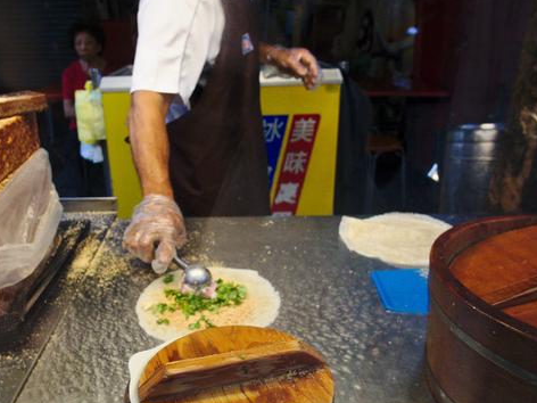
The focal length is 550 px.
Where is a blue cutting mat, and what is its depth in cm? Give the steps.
Location: (403, 289)
Edges: (371, 276), (427, 299)
Size in pixels = √((427 − 371)² + (299 − 276)²) = 61 px
Real size ≈ 10.7 cm
Depth = focal length × real size ÷ size in pixels = 550 × 10.7 ÷ 61 = 96.5 cm
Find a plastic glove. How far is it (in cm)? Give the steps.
Location: (156, 231)
Edges: (153, 269), (159, 195)
Size in pixels = √((159 − 153)² + (269 − 195)²) = 74 px
Real size ≈ 14.1 cm
Depth = focal length × real size ÷ size in pixels = 550 × 14.1 ÷ 74 = 104.8 cm
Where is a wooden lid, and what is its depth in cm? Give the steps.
Location: (237, 394)
Edges: (139, 392), (332, 392)
Size in pixels = 332 − 139 = 193 px
Real size ≈ 20.0 cm
Depth = focal length × real size ÷ size in pixels = 550 × 20.0 ÷ 193 = 57.0 cm
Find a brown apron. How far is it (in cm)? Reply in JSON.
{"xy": [222, 122], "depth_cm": 144.0}
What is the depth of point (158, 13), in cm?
119.4
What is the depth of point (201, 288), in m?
0.989
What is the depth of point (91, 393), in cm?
78.6
